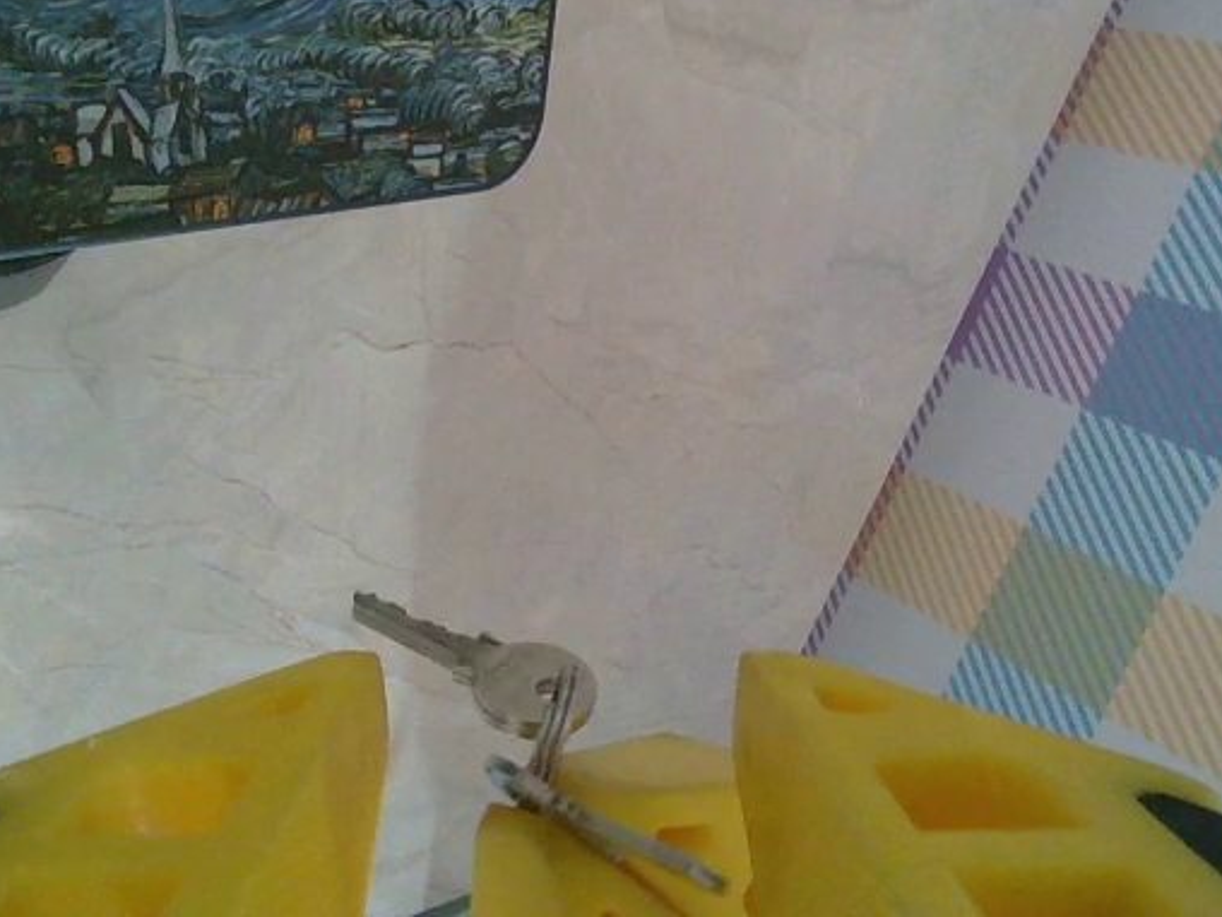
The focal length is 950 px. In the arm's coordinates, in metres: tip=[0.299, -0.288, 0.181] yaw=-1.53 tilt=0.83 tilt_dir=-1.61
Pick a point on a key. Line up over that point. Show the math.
Key: at (619, 843)
Spot straight below the gripper: (16, 293)
Error right in the image ≈ 0.004 m
Error up in the image ≈ -0.023 m
Image right, in the arm's axes = (cos(yaw), sin(yaw)) = (cos(-1.53), sin(-1.53)) = (0.041, -0.999)
Image up, in the arm's axes = (-sin(yaw), cos(yaw)) = (0.999, 0.041)
Move = error right × image right + error up × image up = 0.004 × (0.041, -0.999) + (-0.023) × (0.999, 0.041) = (-0.023, -0.005) m
New position = tip + move = (0.299, -0.288) + (-0.023, -0.005) = (0.276, -0.293) m
Length of the move = √((-0.023)² + (-0.005)²) = 0.024 m
Lined up before moving (within 0.02 m)? 0.024 ≥ 0.02, so no
